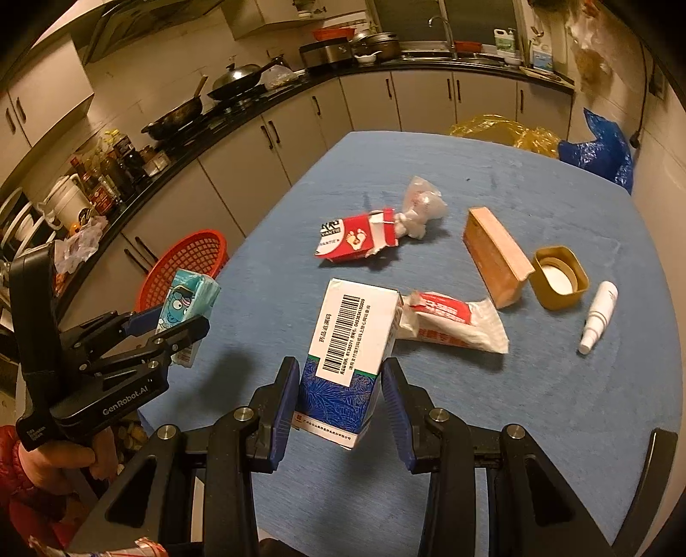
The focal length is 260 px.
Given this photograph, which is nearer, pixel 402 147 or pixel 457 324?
pixel 457 324

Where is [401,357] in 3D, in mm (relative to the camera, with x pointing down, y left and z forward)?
(56, -58, 232)

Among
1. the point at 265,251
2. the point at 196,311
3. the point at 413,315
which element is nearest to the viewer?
the point at 196,311

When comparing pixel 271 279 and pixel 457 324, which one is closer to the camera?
pixel 457 324

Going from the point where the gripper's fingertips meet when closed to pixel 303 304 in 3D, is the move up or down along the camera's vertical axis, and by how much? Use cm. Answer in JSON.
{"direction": "up", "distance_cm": 2.6}

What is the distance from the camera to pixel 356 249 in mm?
291

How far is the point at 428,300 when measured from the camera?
0.224 metres

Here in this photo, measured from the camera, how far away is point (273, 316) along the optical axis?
29.2 centimetres

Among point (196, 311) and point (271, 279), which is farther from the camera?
point (271, 279)

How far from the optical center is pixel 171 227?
31.08 inches

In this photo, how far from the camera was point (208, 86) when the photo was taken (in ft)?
3.391

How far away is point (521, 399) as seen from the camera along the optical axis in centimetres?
17.8

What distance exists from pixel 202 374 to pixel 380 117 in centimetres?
175.8

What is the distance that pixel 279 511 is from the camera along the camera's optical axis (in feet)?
0.555

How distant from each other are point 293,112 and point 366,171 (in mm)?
1024

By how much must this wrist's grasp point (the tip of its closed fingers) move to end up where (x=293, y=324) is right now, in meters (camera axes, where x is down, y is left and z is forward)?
(-0.006, 0.048, 0.151)

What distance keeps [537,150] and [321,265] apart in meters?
0.827

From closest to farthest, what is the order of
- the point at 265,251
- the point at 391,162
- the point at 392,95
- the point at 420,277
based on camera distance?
1. the point at 420,277
2. the point at 265,251
3. the point at 391,162
4. the point at 392,95

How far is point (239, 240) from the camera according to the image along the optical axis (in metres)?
1.103

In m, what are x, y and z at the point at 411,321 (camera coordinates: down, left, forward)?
(0.022, -0.062, 0.217)

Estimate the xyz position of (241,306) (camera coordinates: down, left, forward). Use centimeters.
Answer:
(1.3, 12.1, 31.3)

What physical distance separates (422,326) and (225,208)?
1016 millimetres

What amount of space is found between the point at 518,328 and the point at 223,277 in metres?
0.373

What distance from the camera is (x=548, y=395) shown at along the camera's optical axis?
0.556ft

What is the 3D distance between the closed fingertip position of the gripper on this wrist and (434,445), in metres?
0.071

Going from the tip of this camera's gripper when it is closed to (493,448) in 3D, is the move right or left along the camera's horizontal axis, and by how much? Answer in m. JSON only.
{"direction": "right", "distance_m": 0.046}

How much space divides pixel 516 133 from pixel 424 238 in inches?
32.96
